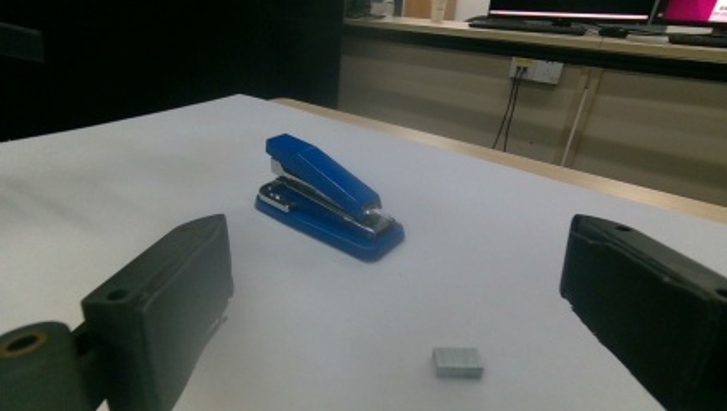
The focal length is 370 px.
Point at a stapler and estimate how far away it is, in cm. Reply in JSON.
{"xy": [316, 199], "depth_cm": 30.2}
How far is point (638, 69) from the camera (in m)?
1.17
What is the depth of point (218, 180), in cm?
37.6
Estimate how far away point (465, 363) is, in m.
0.19
